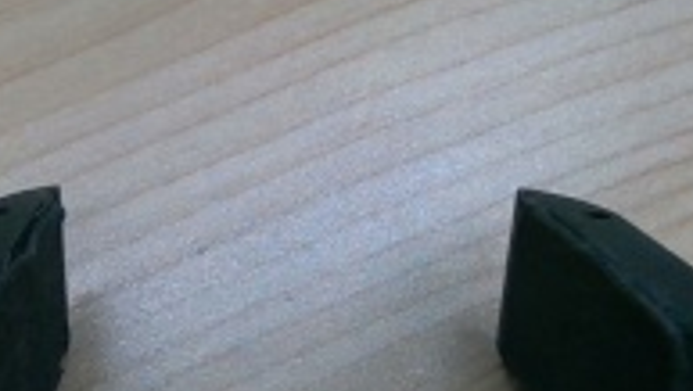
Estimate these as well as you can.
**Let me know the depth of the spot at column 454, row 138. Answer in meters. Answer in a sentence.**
In camera coordinates, the spot at column 454, row 138 has a depth of 0.130 m.

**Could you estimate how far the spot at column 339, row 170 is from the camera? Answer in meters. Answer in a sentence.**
The spot at column 339, row 170 is at a depth of 0.124 m.

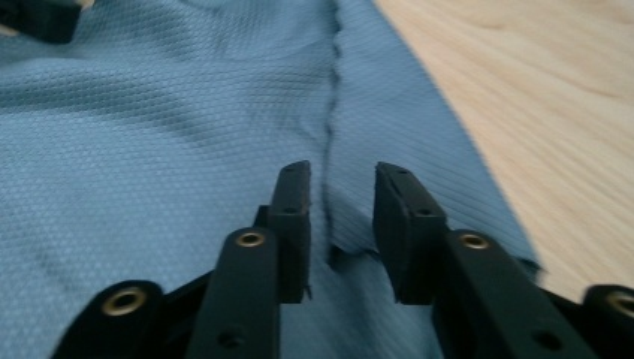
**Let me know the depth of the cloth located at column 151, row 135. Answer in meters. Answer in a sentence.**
In camera coordinates, the cloth located at column 151, row 135 has a depth of 0.123 m.

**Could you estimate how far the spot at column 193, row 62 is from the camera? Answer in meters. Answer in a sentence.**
The spot at column 193, row 62 is at a depth of 0.148 m.

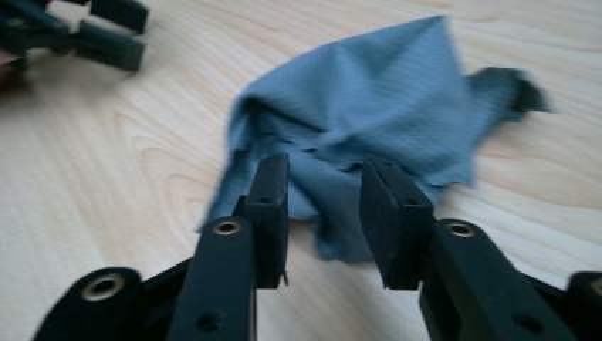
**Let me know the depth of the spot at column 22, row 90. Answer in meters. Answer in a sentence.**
In camera coordinates, the spot at column 22, row 90 has a depth of 0.237 m.

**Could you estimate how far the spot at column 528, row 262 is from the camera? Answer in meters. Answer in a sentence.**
The spot at column 528, row 262 is at a depth of 0.118 m.

